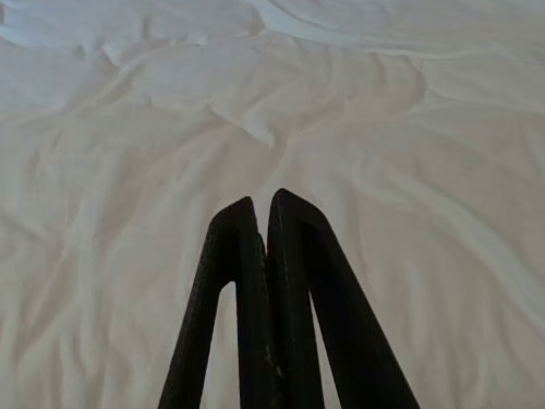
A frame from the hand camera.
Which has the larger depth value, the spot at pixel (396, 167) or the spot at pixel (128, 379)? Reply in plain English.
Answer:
That's the spot at pixel (396, 167).
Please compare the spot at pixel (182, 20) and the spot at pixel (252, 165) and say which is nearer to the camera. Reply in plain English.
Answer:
Pretty sure it's the spot at pixel (252, 165).
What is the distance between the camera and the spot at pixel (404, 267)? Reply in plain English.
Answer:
Its depth is about 50.1 centimetres.
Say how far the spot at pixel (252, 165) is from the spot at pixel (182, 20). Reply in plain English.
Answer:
Just about 27.9 centimetres.
